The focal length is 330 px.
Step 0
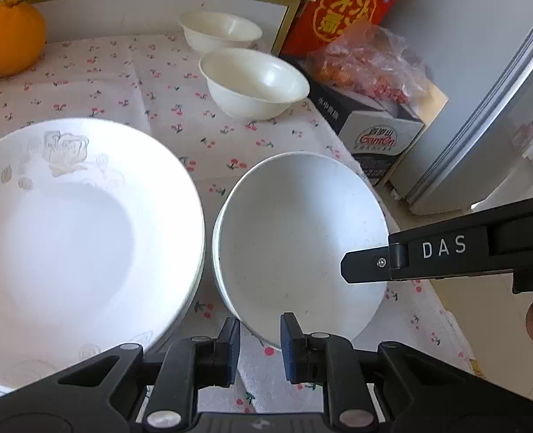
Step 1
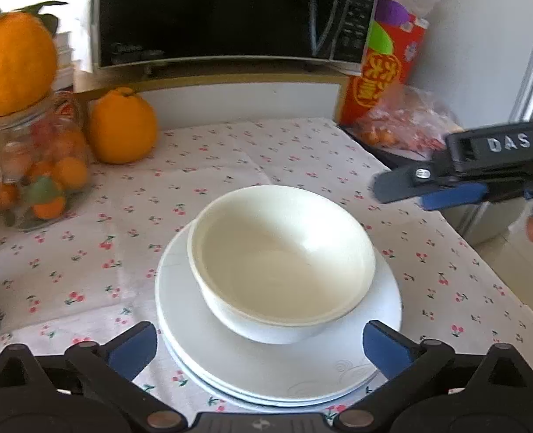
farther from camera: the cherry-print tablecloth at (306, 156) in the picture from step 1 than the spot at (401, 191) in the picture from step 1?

Yes

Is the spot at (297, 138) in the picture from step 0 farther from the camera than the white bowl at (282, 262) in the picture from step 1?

Yes

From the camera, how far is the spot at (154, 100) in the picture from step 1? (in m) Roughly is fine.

0.46

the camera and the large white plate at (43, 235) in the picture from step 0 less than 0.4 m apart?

Yes

